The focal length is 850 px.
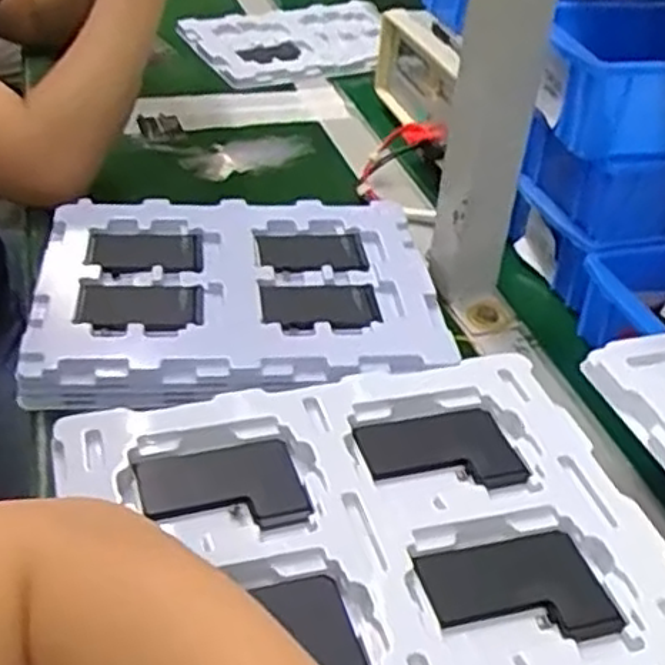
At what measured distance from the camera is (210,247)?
63.9cm

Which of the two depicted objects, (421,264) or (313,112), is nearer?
(421,264)

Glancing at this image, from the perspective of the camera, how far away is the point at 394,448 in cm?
45.6

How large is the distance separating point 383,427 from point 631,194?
256mm

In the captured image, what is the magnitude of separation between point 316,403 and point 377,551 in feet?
0.34

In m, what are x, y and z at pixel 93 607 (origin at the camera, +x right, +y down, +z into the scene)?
(-0.081, 0.093, 0.278)

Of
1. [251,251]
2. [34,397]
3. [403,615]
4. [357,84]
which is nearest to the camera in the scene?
[403,615]

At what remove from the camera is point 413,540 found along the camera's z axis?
40.0 centimetres

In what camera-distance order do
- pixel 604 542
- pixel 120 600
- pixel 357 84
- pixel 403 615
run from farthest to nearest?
1. pixel 357 84
2. pixel 604 542
3. pixel 403 615
4. pixel 120 600

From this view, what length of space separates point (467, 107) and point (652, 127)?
12.7cm

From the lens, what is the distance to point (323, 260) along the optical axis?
63.5cm

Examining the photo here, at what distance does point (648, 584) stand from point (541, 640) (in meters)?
0.06

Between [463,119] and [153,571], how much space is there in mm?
436

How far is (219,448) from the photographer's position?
0.45 m

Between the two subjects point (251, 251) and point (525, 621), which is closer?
point (525, 621)

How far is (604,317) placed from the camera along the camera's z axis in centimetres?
58.8

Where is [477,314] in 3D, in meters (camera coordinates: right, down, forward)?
(0.105, -0.013, 0.624)

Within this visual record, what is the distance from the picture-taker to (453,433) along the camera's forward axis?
18.42 inches

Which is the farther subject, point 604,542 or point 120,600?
point 604,542

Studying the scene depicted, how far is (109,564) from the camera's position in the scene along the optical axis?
0.943 feet

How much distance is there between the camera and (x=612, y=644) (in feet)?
1.21

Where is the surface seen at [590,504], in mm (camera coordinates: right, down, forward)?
(128, 86, 424)

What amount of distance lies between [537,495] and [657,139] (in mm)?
268
